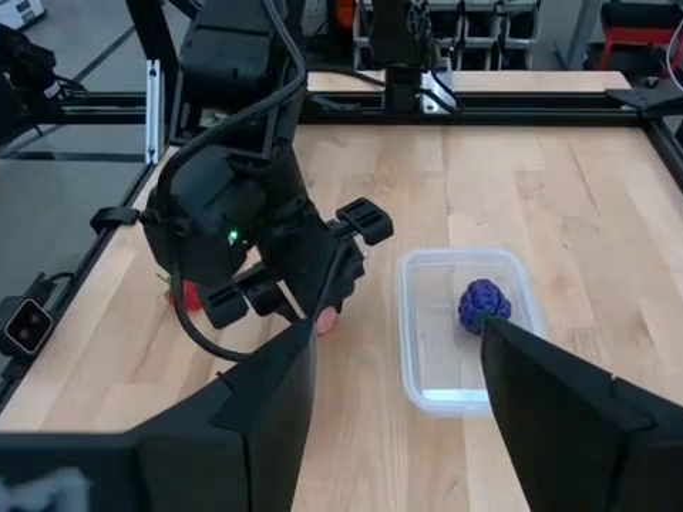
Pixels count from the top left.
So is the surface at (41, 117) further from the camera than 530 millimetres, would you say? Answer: yep
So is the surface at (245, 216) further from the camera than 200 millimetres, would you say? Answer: yep
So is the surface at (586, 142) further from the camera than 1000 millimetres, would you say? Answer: nope
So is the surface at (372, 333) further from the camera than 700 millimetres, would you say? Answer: nope
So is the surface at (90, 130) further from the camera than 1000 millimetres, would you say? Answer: yep
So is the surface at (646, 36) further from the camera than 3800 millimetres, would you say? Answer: nope
